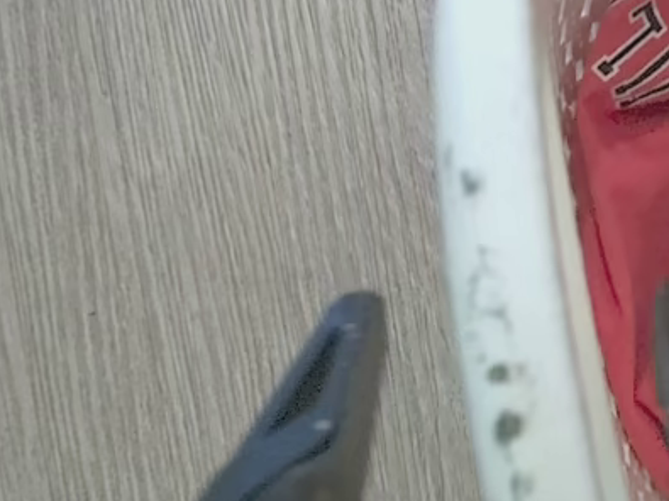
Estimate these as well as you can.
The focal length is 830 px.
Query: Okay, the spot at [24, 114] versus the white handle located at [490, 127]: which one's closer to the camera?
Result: white handle located at [490, 127]
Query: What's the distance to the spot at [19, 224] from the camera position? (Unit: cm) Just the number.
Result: 27.4
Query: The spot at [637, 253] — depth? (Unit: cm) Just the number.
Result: 18.0
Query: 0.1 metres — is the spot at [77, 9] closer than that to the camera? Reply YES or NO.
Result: NO
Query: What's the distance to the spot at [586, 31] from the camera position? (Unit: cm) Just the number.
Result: 17.4
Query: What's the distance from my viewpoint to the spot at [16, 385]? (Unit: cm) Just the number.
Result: 27.2
